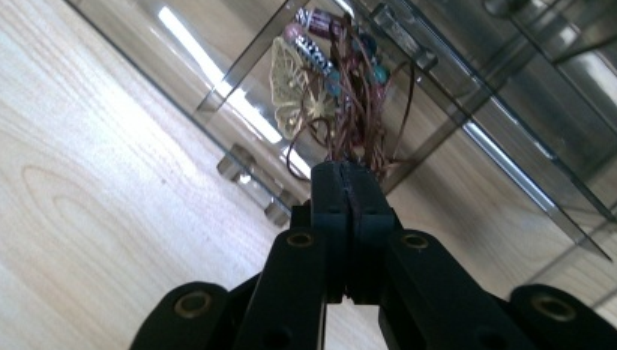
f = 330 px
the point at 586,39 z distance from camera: 0.154 m
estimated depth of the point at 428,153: 0.161 m
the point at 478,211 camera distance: 0.162 m
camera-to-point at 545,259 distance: 0.164 m
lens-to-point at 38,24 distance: 0.161 m
